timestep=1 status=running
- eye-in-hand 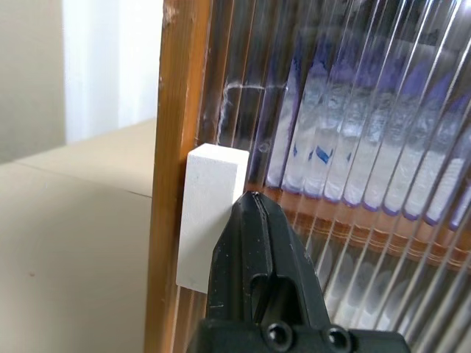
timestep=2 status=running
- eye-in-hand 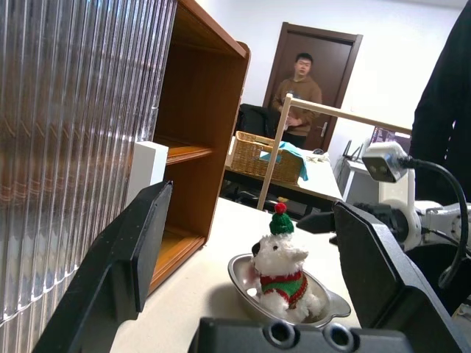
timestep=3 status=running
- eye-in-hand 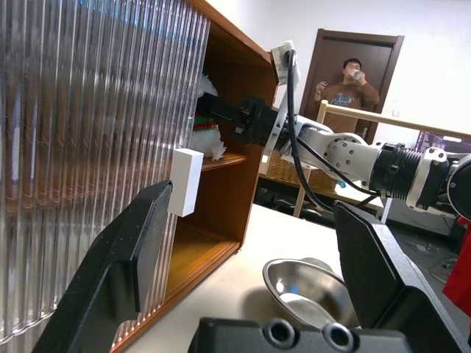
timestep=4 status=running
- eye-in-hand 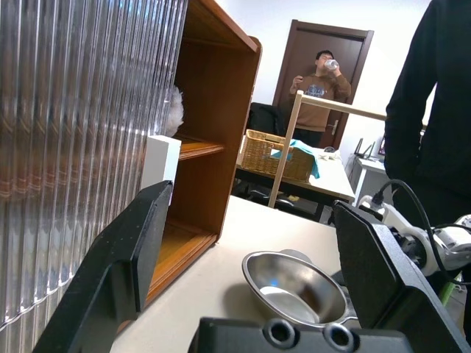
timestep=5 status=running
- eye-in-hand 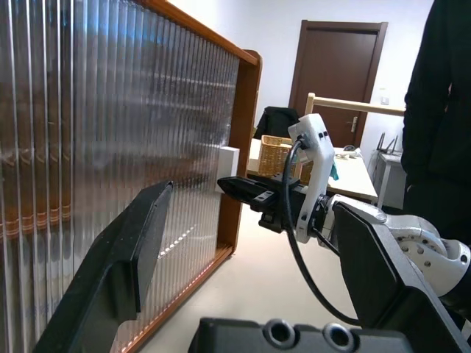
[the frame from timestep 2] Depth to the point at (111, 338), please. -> 2.9 inches
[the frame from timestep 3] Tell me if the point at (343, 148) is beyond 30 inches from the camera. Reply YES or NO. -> NO
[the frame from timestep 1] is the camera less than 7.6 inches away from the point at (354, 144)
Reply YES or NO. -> YES
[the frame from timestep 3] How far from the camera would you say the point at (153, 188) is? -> 3.9 inches
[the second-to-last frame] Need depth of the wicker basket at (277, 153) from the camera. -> 42.2 inches
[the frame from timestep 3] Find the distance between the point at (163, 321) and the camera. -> 12.9 inches
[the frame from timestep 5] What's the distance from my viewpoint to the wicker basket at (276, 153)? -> 42.3 inches
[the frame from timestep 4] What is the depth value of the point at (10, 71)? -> 5.1 inches
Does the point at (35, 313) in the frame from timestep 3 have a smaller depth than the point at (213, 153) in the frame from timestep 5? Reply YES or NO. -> YES
